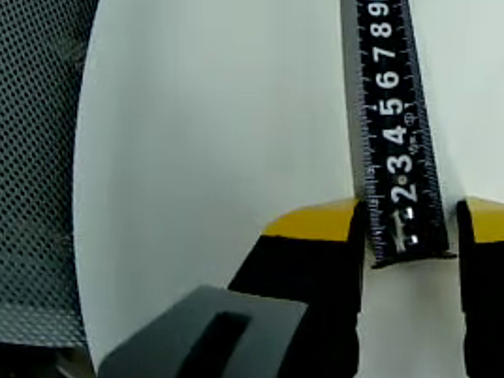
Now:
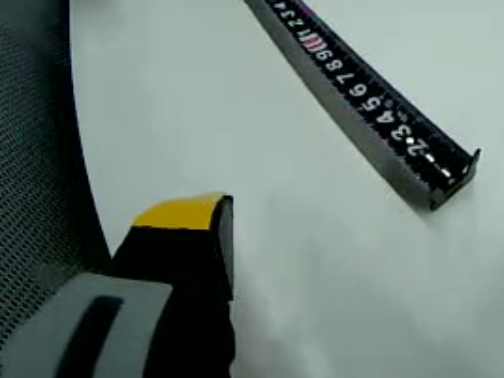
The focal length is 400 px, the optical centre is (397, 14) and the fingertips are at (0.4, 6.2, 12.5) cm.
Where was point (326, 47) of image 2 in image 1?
[386, 0]
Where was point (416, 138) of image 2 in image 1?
[410, 181]
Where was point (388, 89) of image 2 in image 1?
[418, 100]
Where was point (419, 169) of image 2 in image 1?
[388, 221]
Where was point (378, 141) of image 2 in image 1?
[366, 162]
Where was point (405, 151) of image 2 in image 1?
[388, 191]
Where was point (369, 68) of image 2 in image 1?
[414, 59]
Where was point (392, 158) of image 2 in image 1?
[368, 191]
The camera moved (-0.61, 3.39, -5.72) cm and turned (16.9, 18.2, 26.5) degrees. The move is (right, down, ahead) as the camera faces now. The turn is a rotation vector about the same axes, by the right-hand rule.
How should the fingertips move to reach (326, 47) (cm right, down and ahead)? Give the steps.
Match in image 1: (386, 0)
Lens distortion: small
Without the rotation = (386, 0) rotated by (-16.9, -18.2, -26.5) degrees = (277, 158)
Shift in y = 158 - 47 = 111 px
Pixels from centre = 158 - 14 = 144 px
Depth = (focal length * move down - pixels from centre * move ahead) / shift = (400 * 3.39 - 144 * (-5.72)) / 111 = (1356 - (-823.68)) / 111 = 2179.68 / 111 = 19.6 cm
Right of the camera = (x - centre x) * depth / focal length = (326 - 397) * 19.6 / 400 = -3.5 cm
Down from the camera = (y - centre y) * depth / focal length = (47 - 14) * 19.6 / 400 = 1.6 cm
From the fingertips = (right, down, depth) - fingertips = (-3.5, 1.6, 19.6) - (0.4, 6.2, 12.5) = (-3.9, -4.6, 7.1) cm
Between the fingers? no
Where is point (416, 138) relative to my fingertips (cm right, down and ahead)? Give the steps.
Match in image 1: (410, 181)
Lens distortion: noticeable, but triangulation still works here
Without the rotation = (410, 181) rotated by (-16.9, -18.2, -26.5) degrees = (395, 345)
Shift in y = 345 - 138 = 207 px
Pixels from centre = 345 - 14 = 331 px
Depth = (focal length * move down - pixels from centre * move ahead) / shift = (400 * 3.39 - 331 * (-5.72)) / 207 = (1356 - (-1893.32)) / 207 = 3249.32 / 207 = 15.7 cm
Right of the camera = (x - centre x) * depth / focal length = (416 - 397) * 15.7 / 400 = 0.7 cm
Down from the camera = (y - centre y) * depth / focal length = (138 - 14) * 15.7 / 400 = 4.9 cm
From the fingertips = (right, down, depth) - fingertips = (0.7, 4.9, 15.7) - (0.4, 6.2, 12.5) = (0.3, -1.3, 3.2) cm
Between the fingers? no
